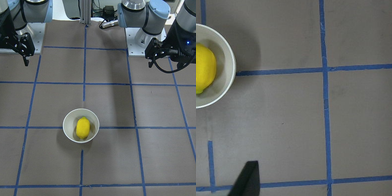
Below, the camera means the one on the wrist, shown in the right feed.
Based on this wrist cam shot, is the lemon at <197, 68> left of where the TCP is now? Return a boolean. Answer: true
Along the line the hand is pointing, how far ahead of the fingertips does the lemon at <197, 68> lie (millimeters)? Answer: Approx. 262mm.
